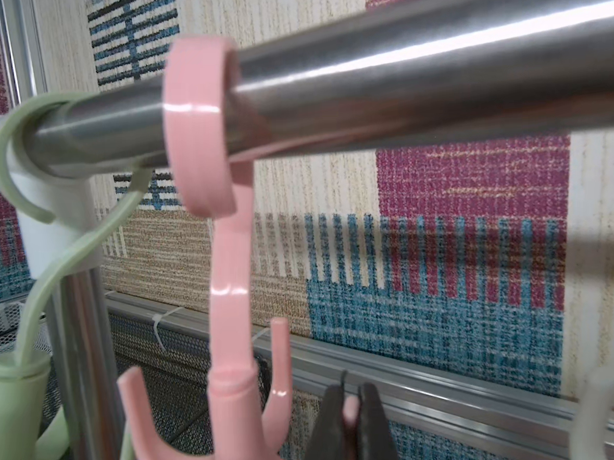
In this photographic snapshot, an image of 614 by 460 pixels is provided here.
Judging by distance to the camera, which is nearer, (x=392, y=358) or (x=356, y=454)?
(x=356, y=454)

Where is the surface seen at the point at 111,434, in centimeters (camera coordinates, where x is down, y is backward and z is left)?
(7.8, -16.0, 7.8)

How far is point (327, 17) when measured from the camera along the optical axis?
0.266 meters

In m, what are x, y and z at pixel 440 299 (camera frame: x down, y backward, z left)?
(0.052, -0.277, -0.109)

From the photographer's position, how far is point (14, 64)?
498mm

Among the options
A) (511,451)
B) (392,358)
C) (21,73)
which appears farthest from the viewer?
(21,73)

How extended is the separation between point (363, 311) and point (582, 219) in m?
0.184

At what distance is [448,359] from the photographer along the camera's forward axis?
11.32 inches

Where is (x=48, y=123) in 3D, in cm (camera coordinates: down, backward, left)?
(-3.1, -11.7, 7.8)

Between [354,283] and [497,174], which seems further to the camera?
[354,283]

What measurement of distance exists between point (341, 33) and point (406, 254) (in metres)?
0.236

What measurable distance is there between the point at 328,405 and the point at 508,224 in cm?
20.6

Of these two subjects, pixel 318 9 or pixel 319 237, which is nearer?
pixel 318 9

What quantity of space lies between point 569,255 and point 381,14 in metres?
0.233

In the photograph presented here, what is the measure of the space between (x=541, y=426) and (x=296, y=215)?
237 mm

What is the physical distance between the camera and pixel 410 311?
29.4cm

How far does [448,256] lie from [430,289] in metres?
0.031

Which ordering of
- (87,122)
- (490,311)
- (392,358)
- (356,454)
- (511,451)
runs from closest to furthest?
(356,454)
(87,122)
(511,451)
(490,311)
(392,358)

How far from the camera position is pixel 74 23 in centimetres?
45.1

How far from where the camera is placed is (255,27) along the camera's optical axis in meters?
0.303

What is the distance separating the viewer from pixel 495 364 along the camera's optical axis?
0.876ft

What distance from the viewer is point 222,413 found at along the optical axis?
0.098 metres

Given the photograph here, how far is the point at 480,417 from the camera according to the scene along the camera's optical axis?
9.41 inches
